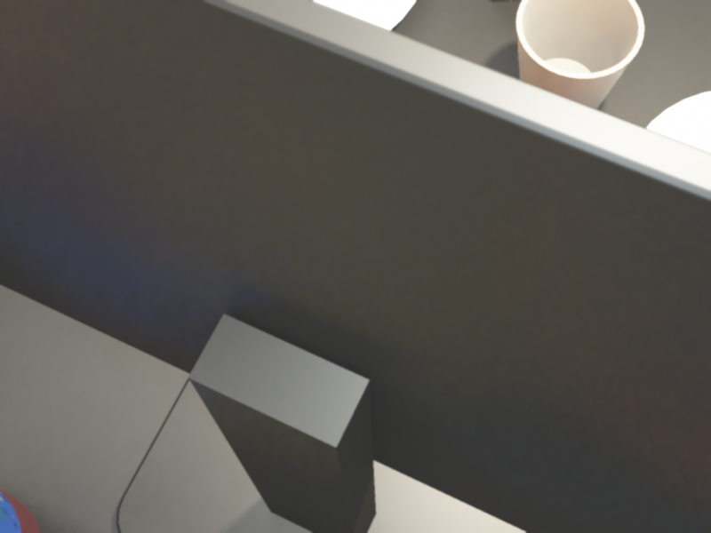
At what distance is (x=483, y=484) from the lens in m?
0.41

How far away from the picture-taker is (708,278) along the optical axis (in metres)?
0.19

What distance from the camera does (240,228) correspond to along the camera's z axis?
276 millimetres

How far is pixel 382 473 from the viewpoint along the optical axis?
60.3cm

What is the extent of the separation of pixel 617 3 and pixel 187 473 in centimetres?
39.0

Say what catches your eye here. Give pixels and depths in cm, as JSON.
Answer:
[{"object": "cup", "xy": [578, 45], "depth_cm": 70.2}]

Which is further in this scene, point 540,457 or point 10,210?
point 10,210

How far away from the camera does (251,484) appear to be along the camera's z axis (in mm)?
603

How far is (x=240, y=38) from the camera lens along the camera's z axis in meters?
0.19

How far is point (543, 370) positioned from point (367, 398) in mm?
105

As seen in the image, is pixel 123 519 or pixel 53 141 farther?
pixel 123 519

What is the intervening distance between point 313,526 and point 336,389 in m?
0.24

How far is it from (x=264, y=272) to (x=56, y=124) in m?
0.07

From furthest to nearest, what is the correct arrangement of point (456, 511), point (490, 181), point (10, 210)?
point (456, 511) > point (10, 210) > point (490, 181)

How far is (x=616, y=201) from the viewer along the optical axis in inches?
6.97

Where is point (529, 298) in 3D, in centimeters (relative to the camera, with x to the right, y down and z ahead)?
(3.8, 0.7, 23.0)

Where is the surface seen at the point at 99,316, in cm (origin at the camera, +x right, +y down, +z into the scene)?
(-11.5, 2.2, 46.6)

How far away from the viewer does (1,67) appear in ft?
0.83
